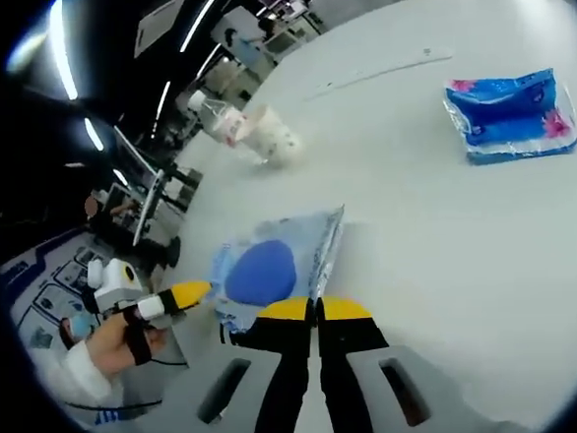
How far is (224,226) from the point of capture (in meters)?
0.379

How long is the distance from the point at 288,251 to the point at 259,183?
185 millimetres

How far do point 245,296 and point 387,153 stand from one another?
0.202 meters

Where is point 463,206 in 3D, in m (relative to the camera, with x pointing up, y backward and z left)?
(0.005, -0.113, -0.126)

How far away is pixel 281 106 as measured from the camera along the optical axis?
0.466 meters

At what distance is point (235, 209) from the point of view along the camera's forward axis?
374 millimetres

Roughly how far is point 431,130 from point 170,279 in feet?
2.205

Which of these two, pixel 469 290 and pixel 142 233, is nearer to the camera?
pixel 469 290

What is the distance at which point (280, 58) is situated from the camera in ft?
7.339

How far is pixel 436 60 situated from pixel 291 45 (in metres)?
2.707

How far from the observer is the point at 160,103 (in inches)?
156.73

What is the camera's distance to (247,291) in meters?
0.197

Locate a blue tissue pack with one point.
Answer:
(510,117)

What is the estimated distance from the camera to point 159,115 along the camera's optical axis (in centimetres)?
413.9

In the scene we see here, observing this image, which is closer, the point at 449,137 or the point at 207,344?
the point at 449,137

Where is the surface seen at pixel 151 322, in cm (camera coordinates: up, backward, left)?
(-13.0, -18.9, 17.0)

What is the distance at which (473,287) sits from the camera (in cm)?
8.8

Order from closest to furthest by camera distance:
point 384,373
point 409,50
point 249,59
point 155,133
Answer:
point 384,373
point 409,50
point 249,59
point 155,133
